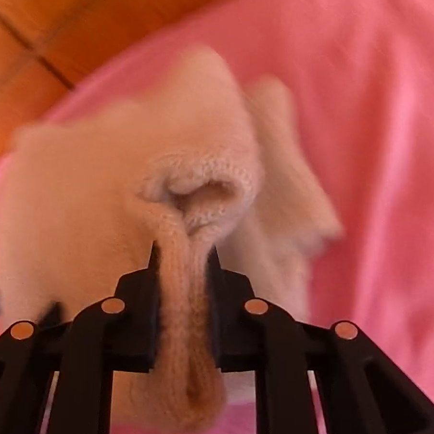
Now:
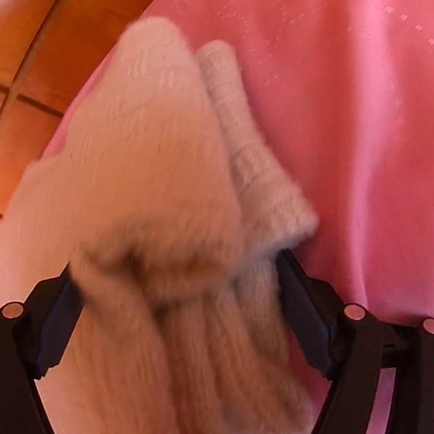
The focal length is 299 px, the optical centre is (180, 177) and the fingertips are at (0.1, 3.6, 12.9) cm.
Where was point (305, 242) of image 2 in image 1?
[333, 245]
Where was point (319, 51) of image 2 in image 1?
[361, 117]
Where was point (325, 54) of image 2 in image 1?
[366, 121]
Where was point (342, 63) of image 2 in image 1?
[378, 132]
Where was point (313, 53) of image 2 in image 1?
[357, 117]
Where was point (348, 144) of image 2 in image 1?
[375, 188]
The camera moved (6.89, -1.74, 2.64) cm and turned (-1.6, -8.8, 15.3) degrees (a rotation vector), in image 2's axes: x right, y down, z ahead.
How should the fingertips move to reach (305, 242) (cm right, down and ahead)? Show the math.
Same point in image 1: (333, 245)
Lens distortion: too large to triangulate
Estimated depth ≈ 11.2 cm
Right of the camera ≈ 5.1 cm
Down from the camera ≈ 2.6 cm
Offset = (right, down, depth) − fingertips = (5.1, 2.6, 11.2) − (0.1, 3.6, 12.9) = (5.0, -1.0, -1.7) cm
Between the fingers? maybe
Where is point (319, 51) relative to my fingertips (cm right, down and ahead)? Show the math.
Same point in image 1: (361, 117)
Lens distortion: too large to triangulate
Estimated depth ≈ 14.1 cm
Right of the camera ≈ 7.6 cm
Down from the camera ≈ -7.0 cm
Offset = (right, down, depth) − fingertips = (7.6, -7.0, 14.1) − (0.1, 3.6, 12.9) = (7.5, -10.6, 1.2) cm
Between the fingers? no
